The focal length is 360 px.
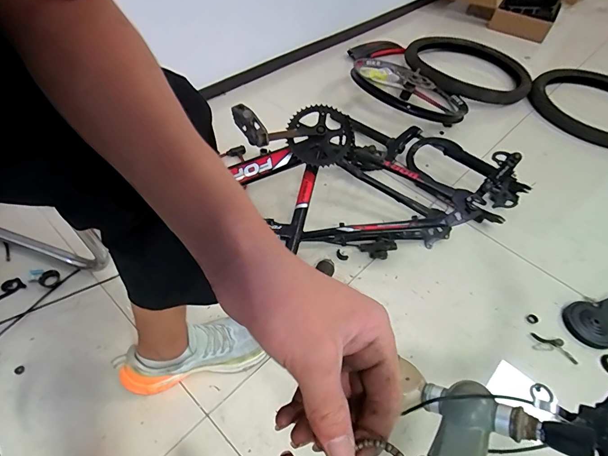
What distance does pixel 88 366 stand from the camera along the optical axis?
63.1 cm

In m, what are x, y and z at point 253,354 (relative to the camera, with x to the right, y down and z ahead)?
(-0.094, 0.235, 0.641)

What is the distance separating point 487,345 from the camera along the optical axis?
0.780 metres

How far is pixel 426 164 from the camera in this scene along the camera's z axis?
114.1cm

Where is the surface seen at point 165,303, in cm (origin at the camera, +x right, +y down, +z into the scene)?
(-17.5, 9.6, 43.2)

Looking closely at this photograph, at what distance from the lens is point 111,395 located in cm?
60.4

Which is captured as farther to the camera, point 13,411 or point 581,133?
point 581,133

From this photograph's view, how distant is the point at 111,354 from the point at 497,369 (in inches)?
30.20

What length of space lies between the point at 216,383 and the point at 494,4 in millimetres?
1952

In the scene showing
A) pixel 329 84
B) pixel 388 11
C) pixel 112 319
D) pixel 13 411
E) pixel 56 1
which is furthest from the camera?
pixel 388 11

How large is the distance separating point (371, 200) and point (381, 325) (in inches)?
33.51

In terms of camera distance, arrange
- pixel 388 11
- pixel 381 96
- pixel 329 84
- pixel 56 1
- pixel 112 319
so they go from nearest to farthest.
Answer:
pixel 56 1, pixel 112 319, pixel 381 96, pixel 329 84, pixel 388 11

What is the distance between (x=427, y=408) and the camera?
1.763ft

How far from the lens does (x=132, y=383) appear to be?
0.583 meters

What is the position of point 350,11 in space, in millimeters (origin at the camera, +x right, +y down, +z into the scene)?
(179, -869, 1543)

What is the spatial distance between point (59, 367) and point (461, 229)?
957 millimetres

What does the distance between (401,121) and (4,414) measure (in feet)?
4.219

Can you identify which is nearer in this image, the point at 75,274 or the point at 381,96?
the point at 75,274

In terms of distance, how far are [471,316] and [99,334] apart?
2.596 feet

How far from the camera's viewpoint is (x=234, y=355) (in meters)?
0.627

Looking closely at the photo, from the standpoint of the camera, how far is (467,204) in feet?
2.700

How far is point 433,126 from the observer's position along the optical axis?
1235 mm

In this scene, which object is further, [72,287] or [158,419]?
[72,287]
